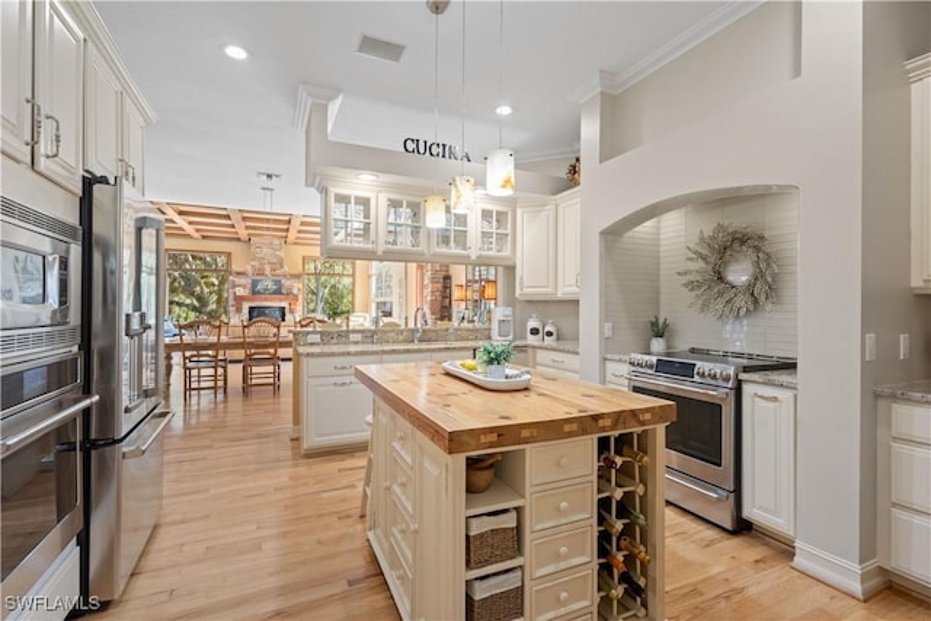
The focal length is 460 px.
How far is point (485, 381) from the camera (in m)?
2.029
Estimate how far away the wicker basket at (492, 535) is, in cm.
148.2
